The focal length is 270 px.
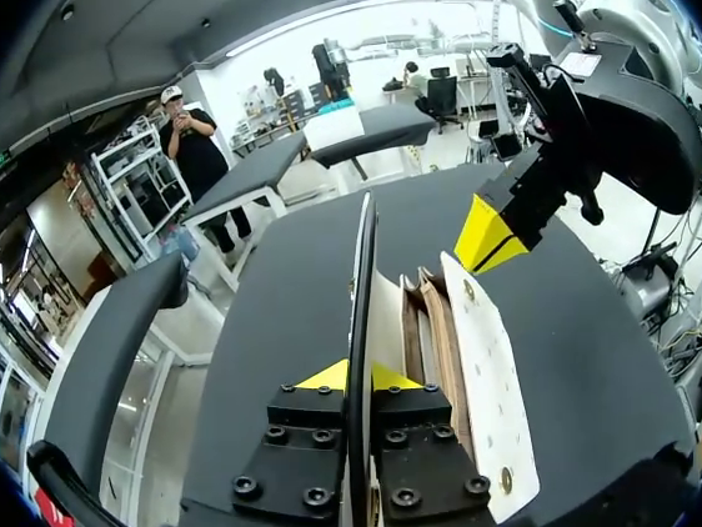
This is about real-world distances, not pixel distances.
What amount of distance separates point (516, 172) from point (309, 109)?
5278mm

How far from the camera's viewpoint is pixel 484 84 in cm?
375.0

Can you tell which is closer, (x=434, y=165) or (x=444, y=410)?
(x=444, y=410)

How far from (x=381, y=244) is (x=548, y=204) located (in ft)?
1.32

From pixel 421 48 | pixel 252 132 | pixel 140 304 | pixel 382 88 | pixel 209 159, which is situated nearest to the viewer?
pixel 140 304

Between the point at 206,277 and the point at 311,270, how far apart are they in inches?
95.29

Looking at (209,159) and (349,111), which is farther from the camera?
(209,159)

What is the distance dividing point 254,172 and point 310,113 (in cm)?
368.7

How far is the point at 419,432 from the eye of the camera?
6.9 cm

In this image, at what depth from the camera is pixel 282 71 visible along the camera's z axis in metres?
4.20

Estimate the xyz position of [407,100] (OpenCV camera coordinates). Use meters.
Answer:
(1.029, -3.030, 4.157)

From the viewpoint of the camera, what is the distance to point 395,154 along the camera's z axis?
2839mm

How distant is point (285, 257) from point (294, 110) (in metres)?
4.94

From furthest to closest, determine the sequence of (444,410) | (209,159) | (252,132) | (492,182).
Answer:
(252,132), (209,159), (492,182), (444,410)

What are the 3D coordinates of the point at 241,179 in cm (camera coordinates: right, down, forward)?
(-71.4, -55.1, 156.3)

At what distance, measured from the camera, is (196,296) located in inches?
42.22

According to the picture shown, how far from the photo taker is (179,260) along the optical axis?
3.142 feet

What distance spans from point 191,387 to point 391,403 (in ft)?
5.87

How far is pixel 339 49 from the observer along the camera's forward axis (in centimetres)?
116.2

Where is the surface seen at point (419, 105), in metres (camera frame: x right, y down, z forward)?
(1.124, -2.670, 3.782)

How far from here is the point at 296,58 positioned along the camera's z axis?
13.165 feet

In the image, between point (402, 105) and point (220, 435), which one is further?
point (402, 105)

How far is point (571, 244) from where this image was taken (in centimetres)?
34.8
